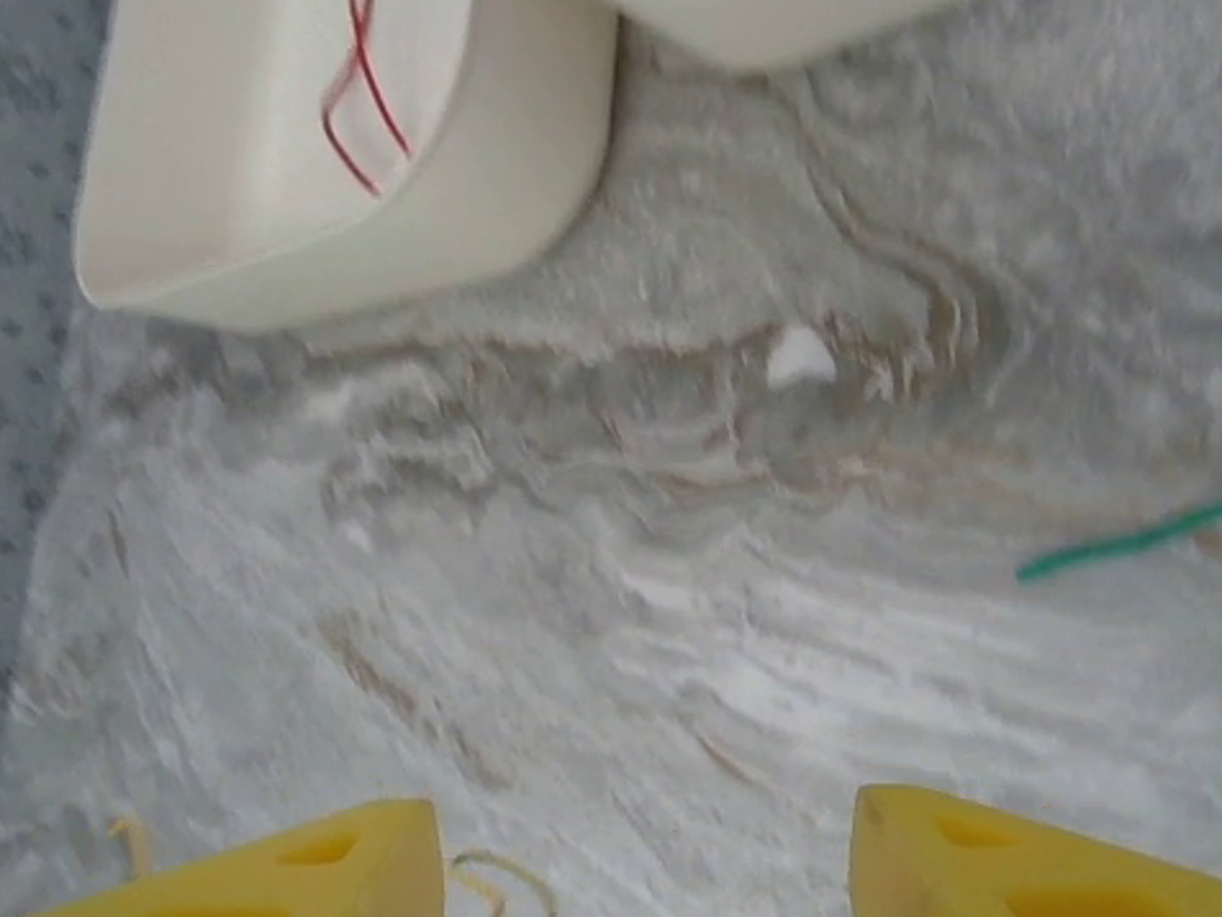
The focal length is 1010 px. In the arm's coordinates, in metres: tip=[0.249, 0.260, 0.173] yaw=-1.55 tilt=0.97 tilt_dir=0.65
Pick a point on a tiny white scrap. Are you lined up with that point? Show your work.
Tiny white scrap: pixel (799, 358)
Where the gripper would land, going straight down: (1139, 784)
Error right in the image ≈ -0.070 m
Error up in the image ≈ 0.113 m
Image right, in the arm's axes = (cos(yaw), sin(yaw)) = (cos(-1.55), sin(-1.55)) = (0.021, -1.000)
Image up, in the arm's axes = (-sin(yaw), cos(yaw)) = (1.000, 0.021)
Move = error right * image right + error up * image up = -0.070 * (0.021, -1.000) + 0.113 * (1.000, 0.021) = (0.112, 0.072) m
Goal = tip + move = (0.249, 0.260) + (0.112, 0.072) = (0.361, 0.332) m
Distance to move = sqrt(0.112^2 + 0.072^2) = 0.133 m
Lined up (within 0.02 m)? 0.133 >= 0.02, so no
